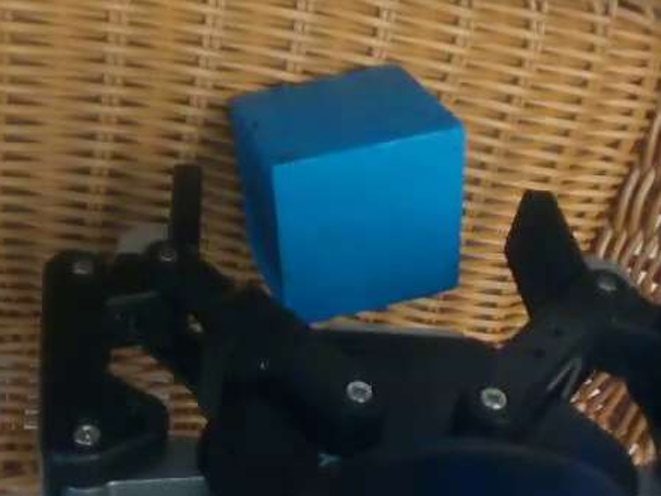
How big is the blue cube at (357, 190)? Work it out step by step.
Physical size ≈ 6.6 cm
Edges: (336, 76), (380, 307)
Size in pixels = √((380 − 336)² + (307 − 76)²) = 235 px
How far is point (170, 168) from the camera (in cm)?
27.3
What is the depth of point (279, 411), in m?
0.145
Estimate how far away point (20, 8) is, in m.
0.240
